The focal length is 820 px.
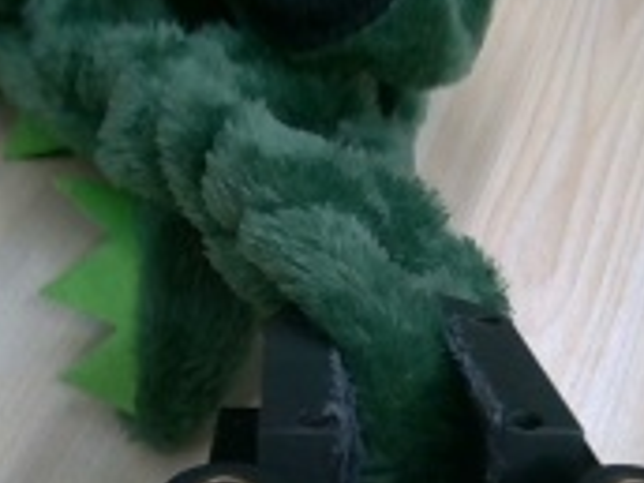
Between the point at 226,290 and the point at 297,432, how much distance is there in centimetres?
6.2

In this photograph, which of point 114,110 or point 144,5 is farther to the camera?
point 144,5

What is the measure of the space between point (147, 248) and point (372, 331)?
0.061 meters

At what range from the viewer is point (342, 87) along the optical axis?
0.143 meters

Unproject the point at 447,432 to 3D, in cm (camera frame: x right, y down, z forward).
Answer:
(1.4, 2.1, 8.8)

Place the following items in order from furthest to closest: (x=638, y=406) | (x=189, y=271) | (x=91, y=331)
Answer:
(x=638, y=406), (x=91, y=331), (x=189, y=271)

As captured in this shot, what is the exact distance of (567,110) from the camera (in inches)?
9.08

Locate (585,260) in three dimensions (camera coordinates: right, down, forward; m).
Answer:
(0.066, 0.005, 0.205)

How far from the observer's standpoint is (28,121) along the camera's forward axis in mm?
180

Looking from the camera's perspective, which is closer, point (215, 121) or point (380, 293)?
point (380, 293)

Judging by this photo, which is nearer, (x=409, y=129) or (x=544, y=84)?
(x=409, y=129)

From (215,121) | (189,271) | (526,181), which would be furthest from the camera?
(526,181)

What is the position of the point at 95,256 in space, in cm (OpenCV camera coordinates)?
(-4.7, 0.3, 16.8)

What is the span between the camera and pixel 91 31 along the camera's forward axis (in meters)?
0.141

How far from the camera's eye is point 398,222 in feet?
0.341

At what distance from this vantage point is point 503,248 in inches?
7.87

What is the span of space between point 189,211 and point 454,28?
59 mm

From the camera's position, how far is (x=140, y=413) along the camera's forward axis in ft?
0.486

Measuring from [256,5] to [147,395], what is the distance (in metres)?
0.068

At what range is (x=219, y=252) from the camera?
110 millimetres

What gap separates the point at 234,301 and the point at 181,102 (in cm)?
3.6

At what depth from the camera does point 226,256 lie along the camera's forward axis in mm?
108

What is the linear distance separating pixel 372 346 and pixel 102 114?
0.242 ft
